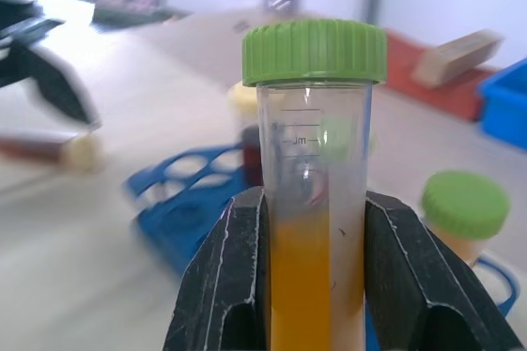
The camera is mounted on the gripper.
Q: Determine the physical width of the green cap @ 314,49. Give it in cm.
A: approx. 1.1 cm
Q: Find the distance between the green cap @ 314,49 and the camera. Give it in cm.
A: approx. 7.3 cm
Q: What is the length of the green cap @ 314,49 at its widest or tallest, whichever is longer? Give it in cm.
A: approx. 3.1 cm
